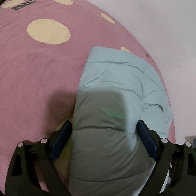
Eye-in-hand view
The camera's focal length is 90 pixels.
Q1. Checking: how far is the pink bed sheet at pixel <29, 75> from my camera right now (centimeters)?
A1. 9.5 cm

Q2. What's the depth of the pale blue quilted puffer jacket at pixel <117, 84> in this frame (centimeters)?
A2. 12.3 cm

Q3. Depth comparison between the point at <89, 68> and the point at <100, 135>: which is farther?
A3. the point at <89, 68>

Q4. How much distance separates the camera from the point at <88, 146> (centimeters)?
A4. 8.5 cm

